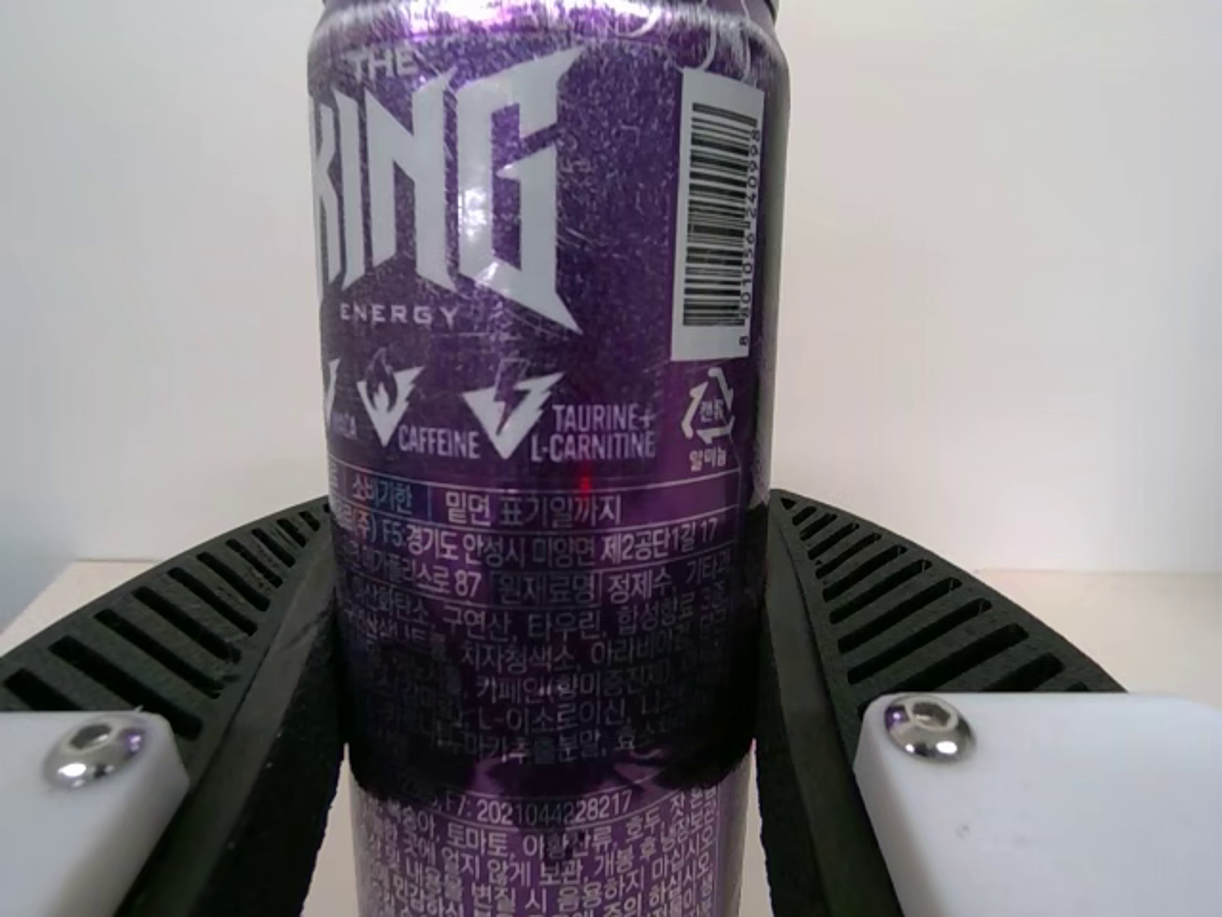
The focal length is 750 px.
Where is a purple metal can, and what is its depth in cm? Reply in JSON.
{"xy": [548, 176], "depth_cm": 7.1}
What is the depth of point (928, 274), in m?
0.240
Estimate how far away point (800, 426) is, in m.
0.262
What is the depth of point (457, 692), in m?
0.082
